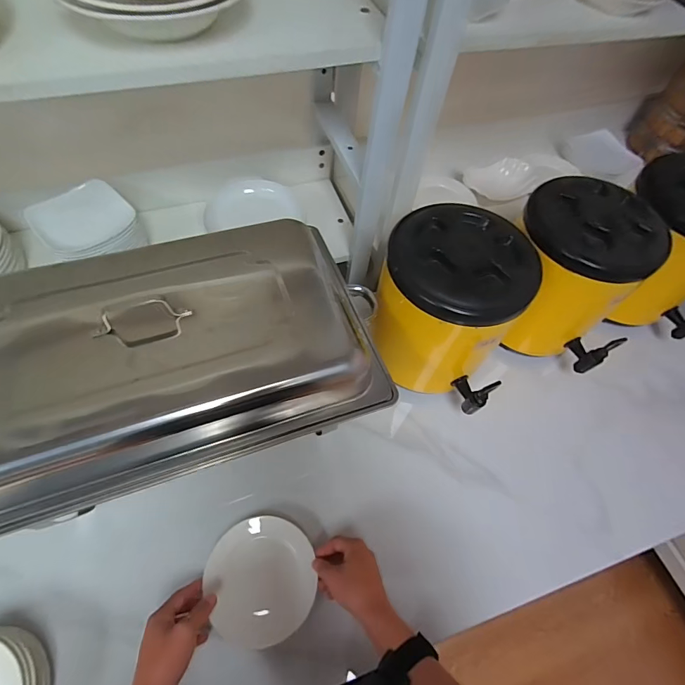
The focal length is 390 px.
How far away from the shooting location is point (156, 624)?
1.472 ft

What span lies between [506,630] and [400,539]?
42.93 inches

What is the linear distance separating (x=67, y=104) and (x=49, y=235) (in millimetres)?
223

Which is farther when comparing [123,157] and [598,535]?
[123,157]

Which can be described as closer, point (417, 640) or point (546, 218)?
point (417, 640)

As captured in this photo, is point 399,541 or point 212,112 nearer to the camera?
point 399,541

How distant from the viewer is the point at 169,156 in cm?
82.6

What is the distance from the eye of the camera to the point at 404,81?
0.521m

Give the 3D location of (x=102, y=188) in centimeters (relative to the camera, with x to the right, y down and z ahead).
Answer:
(-42.8, -27.2, 69.0)

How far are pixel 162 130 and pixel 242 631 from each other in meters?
0.892

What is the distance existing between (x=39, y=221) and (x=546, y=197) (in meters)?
0.852

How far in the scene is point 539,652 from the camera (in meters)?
1.328

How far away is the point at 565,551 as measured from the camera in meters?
0.660

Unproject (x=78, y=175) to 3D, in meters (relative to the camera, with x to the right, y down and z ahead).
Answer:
(-0.509, -0.320, 0.746)

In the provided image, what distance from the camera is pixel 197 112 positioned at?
0.792 metres

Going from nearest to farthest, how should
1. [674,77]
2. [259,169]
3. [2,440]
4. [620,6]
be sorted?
1. [2,440]
2. [620,6]
3. [259,169]
4. [674,77]

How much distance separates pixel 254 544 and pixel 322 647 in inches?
6.48

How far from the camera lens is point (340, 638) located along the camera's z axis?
532 millimetres

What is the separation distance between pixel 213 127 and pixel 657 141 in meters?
1.125

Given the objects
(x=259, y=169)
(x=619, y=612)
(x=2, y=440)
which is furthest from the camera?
(x=619, y=612)

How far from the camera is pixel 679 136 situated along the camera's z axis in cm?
102.3

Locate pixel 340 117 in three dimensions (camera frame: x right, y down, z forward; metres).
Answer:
(-0.007, -0.472, 0.826)

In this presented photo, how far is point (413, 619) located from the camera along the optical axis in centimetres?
59.2
